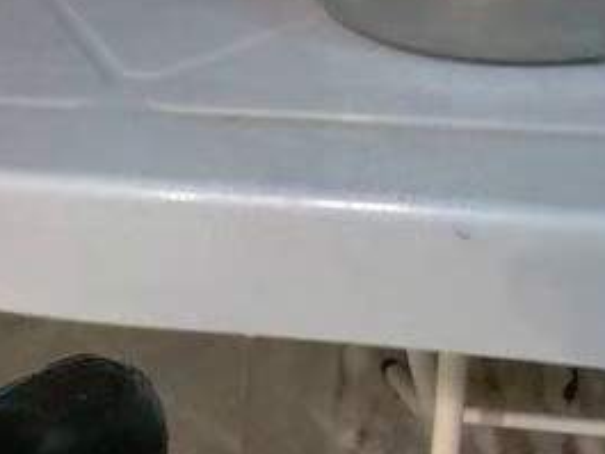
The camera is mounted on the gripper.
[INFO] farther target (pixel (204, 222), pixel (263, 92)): pixel (263, 92)
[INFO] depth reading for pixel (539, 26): 9 in
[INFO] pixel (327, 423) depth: 43 in
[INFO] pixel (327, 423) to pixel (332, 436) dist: 1 in
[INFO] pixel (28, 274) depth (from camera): 9 in
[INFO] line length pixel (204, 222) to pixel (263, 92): 2 in
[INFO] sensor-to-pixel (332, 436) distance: 43 in
